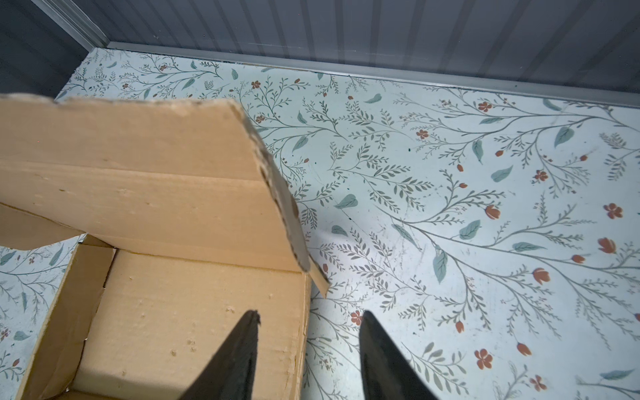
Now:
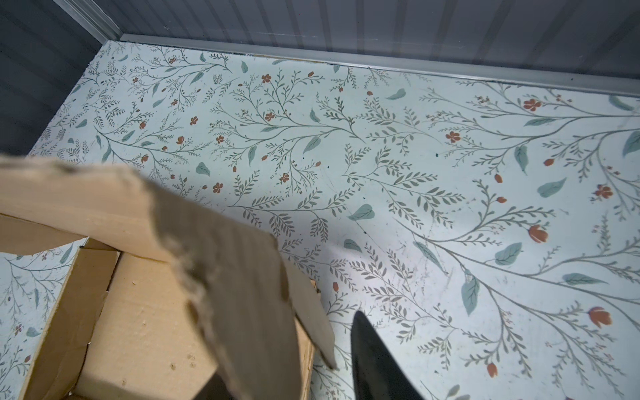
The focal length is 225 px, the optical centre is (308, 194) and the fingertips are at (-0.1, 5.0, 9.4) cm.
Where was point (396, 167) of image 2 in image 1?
[375, 161]
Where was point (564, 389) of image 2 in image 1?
[516, 336]
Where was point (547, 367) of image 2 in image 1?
[503, 320]
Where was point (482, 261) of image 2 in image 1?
[449, 237]
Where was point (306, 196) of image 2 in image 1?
[296, 189]
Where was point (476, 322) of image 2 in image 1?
[445, 288]
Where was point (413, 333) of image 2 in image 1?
[394, 302]
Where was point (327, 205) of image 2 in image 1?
[316, 196]
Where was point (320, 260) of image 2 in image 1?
[311, 245]
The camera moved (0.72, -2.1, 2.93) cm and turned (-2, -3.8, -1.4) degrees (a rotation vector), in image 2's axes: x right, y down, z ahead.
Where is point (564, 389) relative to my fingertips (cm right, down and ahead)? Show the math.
Same point in image 1: (516, 336)
Lens distortion: small, but non-square pixels can throw off triangulation
Depth ≈ 19.0 cm
Right of the camera ≈ 21.7 cm
Down from the camera ≈ 15.3 cm
From the fingertips = (right, down, depth) − fingertips = (21.7, 15.3, 19.0) − (-0.1, 5.0, 9.4) = (21.8, 10.3, 9.6) cm
Would closing now pinch that exact spot? no
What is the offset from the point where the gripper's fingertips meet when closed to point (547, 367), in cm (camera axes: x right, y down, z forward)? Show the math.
Same point in image 1: (503, 320)
Lens distortion: small
Without the rotation = (503, 320) rotated by (2, 3.8, 1.4) degrees = (523, 322)
Disparity in y = 322 − 367 = -45 px
Pixels from centre = 322 − 194 = 128 px
Depth = (focal length × move down − pixels from centre × move ahead) ÷ disparity = (225 × (-2.1) − 128 × 2.93) ÷ (-45) = (-472.5 − 375.04) ÷ (-45) = -847.54 ÷ (-45) = 18.8 cm
Right of the camera ≈ 20.0 cm
Down from the camera ≈ 13.5 cm
From the fingertips = (right, down, depth) − fingertips = (20.0, 13.5, 18.8) − (-0.1, 5.0, 9.4) = (20.1, 8.5, 9.4) cm
Would closing now pinch that exact spot? no
